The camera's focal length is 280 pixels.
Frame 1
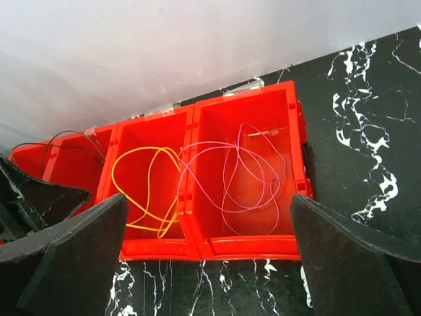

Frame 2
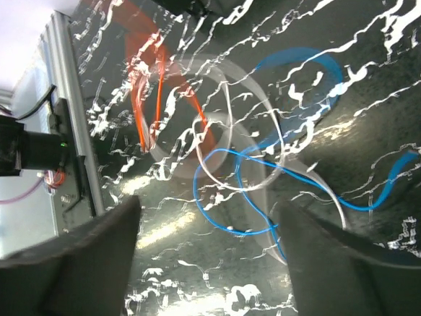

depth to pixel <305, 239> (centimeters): 10
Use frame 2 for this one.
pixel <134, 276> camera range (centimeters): 35
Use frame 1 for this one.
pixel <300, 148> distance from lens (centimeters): 27
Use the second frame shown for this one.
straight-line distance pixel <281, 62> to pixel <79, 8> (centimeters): 44
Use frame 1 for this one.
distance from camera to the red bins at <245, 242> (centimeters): 29
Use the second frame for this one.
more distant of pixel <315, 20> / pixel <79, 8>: pixel <79, 8>
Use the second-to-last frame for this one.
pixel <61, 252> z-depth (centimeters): 8
